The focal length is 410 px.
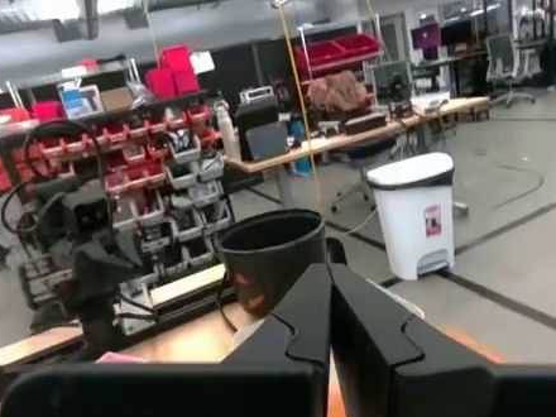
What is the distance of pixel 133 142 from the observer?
2.160 meters

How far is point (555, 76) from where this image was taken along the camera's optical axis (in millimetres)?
5054

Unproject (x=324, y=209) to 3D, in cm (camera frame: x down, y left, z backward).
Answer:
(0.5, -40.7, -358.1)

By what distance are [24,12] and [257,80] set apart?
2351mm

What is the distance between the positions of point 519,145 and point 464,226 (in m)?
1.917

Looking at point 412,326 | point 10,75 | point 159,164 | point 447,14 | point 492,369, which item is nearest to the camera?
point 492,369

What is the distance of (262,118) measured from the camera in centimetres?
228.2

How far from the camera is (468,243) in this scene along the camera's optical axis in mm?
2419

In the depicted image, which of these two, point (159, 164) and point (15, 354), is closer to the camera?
point (15, 354)

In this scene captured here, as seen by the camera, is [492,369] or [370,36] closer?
[492,369]

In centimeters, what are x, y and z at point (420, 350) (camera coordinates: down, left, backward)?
(2.1, -2.1, -6.0)

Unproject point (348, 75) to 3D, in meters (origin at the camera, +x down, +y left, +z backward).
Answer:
(-1.145, -0.603, -3.483)

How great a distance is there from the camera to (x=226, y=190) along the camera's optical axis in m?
2.379

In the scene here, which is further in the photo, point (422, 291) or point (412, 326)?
point (422, 291)

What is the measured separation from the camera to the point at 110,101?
84.42 inches

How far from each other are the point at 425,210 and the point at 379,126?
2.391 ft

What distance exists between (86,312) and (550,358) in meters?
1.604

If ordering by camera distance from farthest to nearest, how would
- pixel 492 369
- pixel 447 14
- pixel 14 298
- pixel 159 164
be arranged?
1. pixel 447 14
2. pixel 14 298
3. pixel 159 164
4. pixel 492 369

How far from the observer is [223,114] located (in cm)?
246.3

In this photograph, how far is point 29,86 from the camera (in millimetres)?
3874

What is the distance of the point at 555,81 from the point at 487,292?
14.816 feet

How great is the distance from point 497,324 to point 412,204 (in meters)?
0.671

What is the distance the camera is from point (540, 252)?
2150 mm
